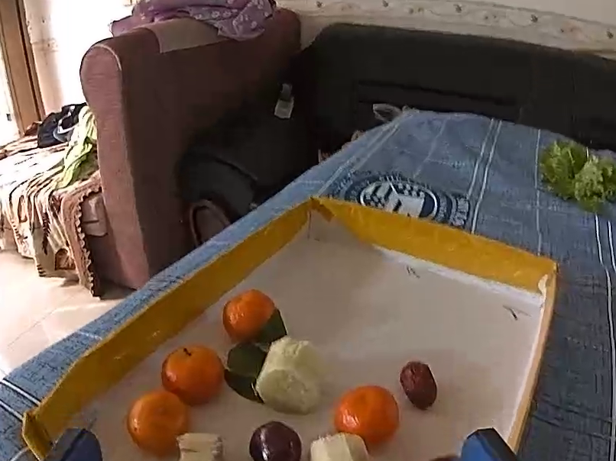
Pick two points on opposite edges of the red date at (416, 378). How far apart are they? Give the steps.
Real size ≈ 3.1 cm
Edge pixels: (408, 361), (429, 407)
Size in the image = √((429 - 408)² + (407 - 361)²) = 51 px
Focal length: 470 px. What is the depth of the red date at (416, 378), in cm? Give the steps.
Depth = focal length · real size / size in the image = 470 · 3.1 / 51 = 28.6 cm
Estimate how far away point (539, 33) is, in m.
1.343
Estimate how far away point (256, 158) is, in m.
1.394
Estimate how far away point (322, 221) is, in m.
0.426
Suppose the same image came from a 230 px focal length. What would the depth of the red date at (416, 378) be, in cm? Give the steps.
Depth = focal length · real size / size in the image = 230 · 3.1 / 51 = 14.0 cm
